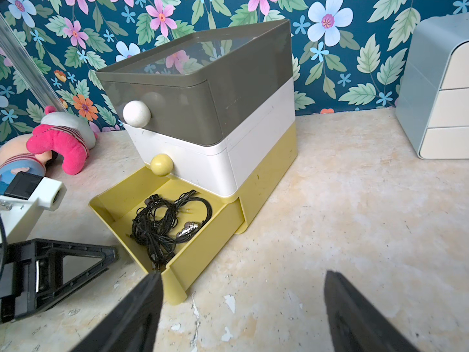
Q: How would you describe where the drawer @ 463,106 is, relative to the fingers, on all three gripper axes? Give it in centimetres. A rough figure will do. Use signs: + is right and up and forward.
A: 30, 2, 23
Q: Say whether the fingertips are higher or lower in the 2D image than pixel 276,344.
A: higher
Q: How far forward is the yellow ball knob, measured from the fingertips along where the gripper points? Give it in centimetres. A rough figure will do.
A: 19
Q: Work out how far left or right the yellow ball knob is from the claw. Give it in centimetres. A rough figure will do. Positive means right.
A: -10
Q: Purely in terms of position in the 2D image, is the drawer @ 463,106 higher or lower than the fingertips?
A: higher
